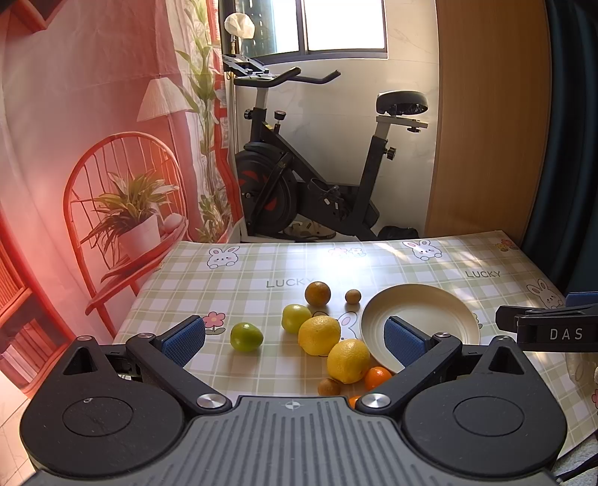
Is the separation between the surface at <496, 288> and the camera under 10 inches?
no

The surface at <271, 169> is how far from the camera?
51.6 inches

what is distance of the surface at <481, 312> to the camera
16.2 inches

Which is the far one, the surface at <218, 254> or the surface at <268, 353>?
the surface at <218, 254>

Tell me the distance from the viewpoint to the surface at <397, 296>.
17.8 inches

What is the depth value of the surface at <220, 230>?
45.6 inches

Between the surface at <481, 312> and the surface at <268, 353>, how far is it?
14.9 inches

